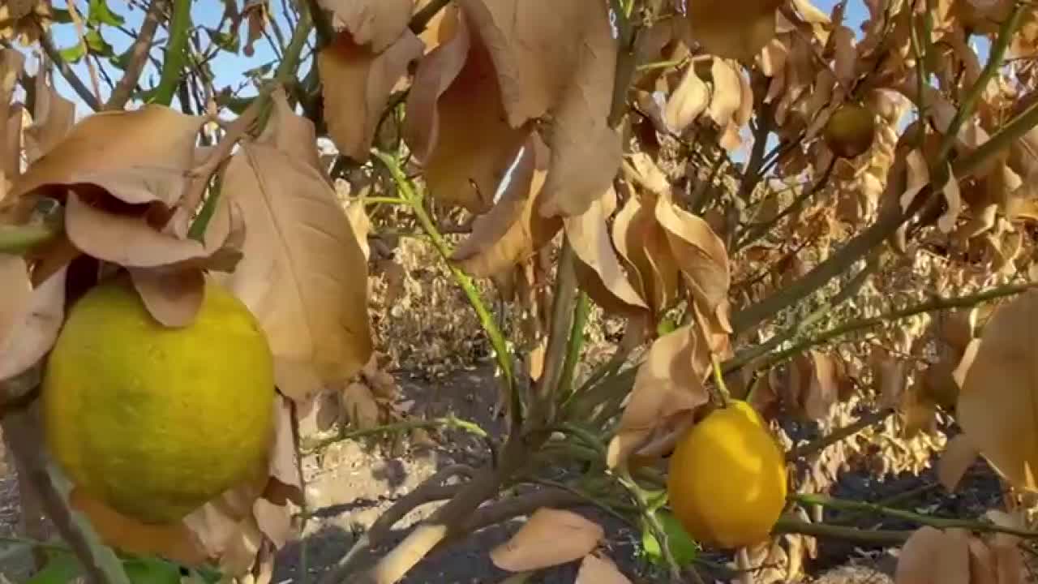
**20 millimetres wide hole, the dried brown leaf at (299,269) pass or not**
no

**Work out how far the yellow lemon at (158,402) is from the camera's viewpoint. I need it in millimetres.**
451 millimetres

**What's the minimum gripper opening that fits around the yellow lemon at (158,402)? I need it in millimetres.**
66 millimetres

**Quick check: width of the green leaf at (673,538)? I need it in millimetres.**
22 millimetres

